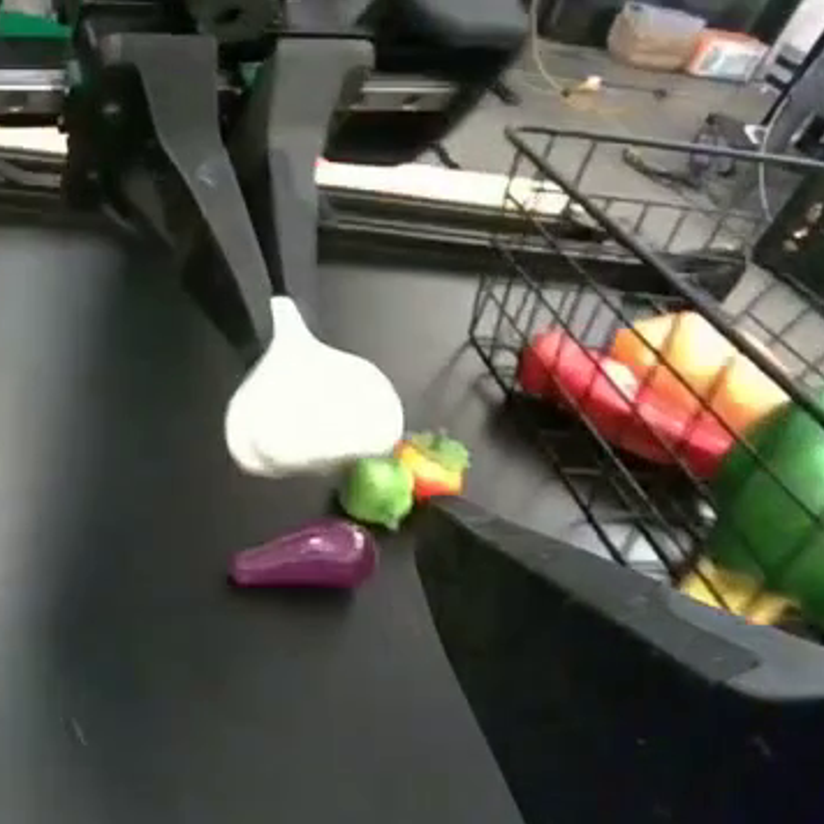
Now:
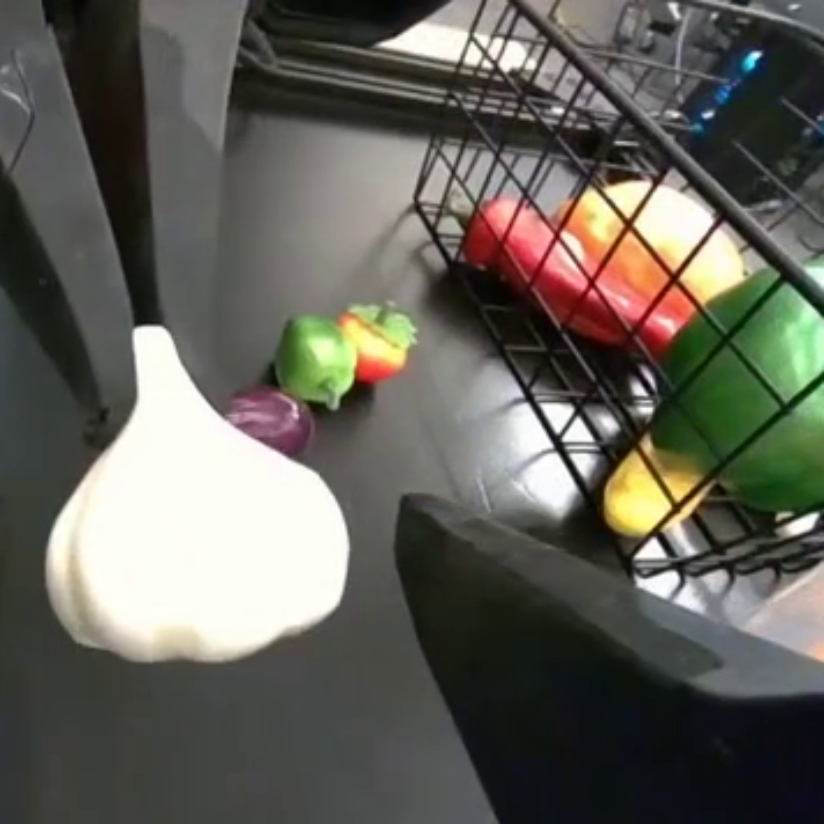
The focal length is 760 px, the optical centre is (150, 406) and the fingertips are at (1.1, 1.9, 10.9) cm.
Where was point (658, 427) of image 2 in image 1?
[711, 544]
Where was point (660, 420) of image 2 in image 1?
[712, 537]
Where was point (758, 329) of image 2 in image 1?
[786, 452]
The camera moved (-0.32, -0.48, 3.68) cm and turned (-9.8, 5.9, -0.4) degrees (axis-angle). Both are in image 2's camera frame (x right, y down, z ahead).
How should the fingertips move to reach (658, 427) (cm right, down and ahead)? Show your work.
Same point in image 1: (711, 544)
Lens distortion: small
Corrected for the turn = (711, 544) rotated by (9.8, -5.9, 0.4) degrees = (590, 411)
Parallax in x = 590 - 658 = -68 px
Pixels from centre = 590 - 150 = 440 px
Depth = (focal length · move right - pixels from centre · move ahead) / parallax = (760 · (-0.32) - 440 · 3.68) / (-68) = (-243.2 - 1619.2) / (-68) = -1862.4 / (-68) = 27.4 cm
Right of the camera ≈ 18.6 cm
Down from the camera ≈ 0.7 cm
Offset = (right, down, depth) - fingertips = (18.6, 0.7, 27.4) - (1.1, 1.9, 10.9) = (17.5, -1.2, 16.5) cm
Between the fingers? no
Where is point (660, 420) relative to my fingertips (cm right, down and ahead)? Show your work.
Same point in image 1: (712, 537)
Lens distortion: small
Corrected for the turn = (712, 537) rotated by (9.8, -5.9, 0.4) degrees = (592, 405)
Parallax in x = 592 - 660 = -68 px
Pixels from centre = 592 - 150 = 442 px
Depth = (focal length · move right - pixels from centre · move ahead) / parallax = (760 · (-0.32) - 442 · 3.68) / (-68) = (-243.2 - 1626.56) / (-68) = -1869.76 / (-68) = 27.5 cm
Right of the camera ≈ 18.7 cm
Down from the camera ≈ 0.5 cm
Offset = (right, down, depth) - fingertips = (18.7, 0.5, 27.5) - (1.1, 1.9, 10.9) = (17.6, -1.4, 16.6) cm
Between the fingers? no
